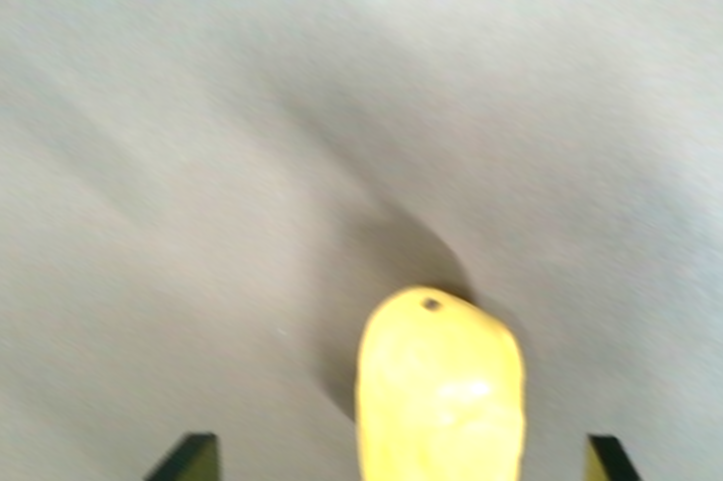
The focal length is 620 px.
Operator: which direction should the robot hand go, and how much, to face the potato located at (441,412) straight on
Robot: right 10 mm, then up 18 mm
